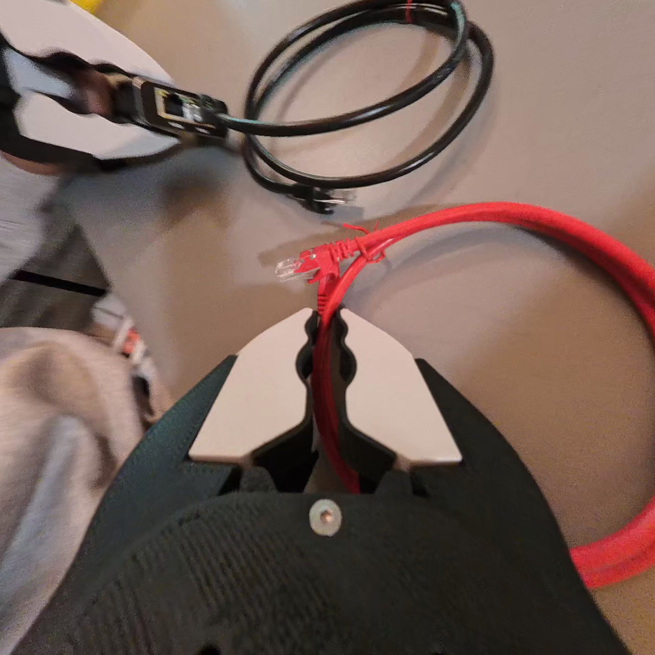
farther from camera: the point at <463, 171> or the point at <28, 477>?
point at <28, 477>
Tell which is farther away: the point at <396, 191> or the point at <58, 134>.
point at <58, 134>
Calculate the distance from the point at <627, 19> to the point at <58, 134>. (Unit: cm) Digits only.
32.3
